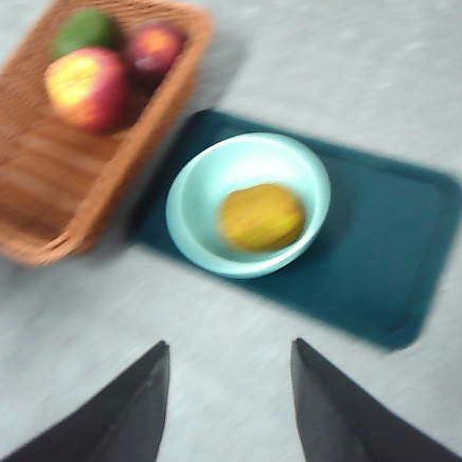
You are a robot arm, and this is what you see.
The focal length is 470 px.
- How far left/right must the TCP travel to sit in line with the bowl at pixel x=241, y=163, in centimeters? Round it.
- Should be 1 centimeter right.
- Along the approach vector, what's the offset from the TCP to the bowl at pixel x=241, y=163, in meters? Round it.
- 0.30 meters along the approach axis.
